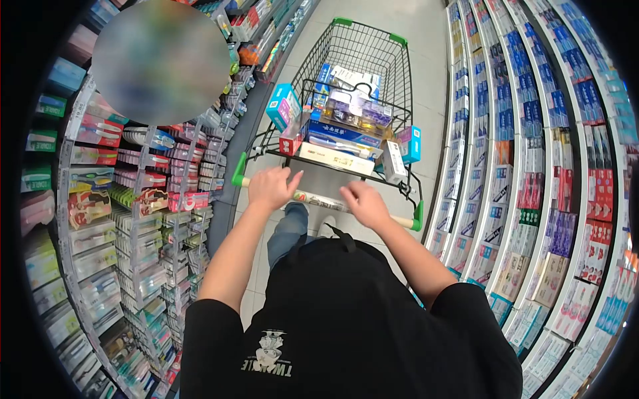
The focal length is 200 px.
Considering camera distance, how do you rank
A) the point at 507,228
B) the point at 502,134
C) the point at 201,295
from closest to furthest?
the point at 201,295 < the point at 507,228 < the point at 502,134

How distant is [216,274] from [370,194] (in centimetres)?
36.0

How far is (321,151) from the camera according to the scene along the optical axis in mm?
593

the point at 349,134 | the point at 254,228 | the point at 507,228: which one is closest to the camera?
the point at 254,228

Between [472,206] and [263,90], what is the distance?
1634mm

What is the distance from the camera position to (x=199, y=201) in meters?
0.861

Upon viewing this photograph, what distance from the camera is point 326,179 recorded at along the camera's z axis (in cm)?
130.6

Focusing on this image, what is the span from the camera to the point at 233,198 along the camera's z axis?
124.8 centimetres

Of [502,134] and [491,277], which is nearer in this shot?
[491,277]

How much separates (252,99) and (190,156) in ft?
2.452

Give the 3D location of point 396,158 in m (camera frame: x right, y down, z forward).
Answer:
(0.187, -0.145, 0.586)

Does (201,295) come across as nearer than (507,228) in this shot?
Yes

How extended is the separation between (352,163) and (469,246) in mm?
988

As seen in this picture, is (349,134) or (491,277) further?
(491,277)

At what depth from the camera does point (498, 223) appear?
87.6 cm

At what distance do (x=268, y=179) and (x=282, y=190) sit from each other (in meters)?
0.040

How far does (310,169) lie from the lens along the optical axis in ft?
4.203

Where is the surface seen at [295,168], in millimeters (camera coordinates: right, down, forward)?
(-251, -244, 1276)

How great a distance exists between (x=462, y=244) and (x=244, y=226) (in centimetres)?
128.0

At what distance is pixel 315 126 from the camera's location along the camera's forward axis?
56.7 centimetres

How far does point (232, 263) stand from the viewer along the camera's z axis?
0.319 metres

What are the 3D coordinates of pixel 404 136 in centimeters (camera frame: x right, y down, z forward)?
(22.8, -22.9, 60.9)

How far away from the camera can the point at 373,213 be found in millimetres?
457
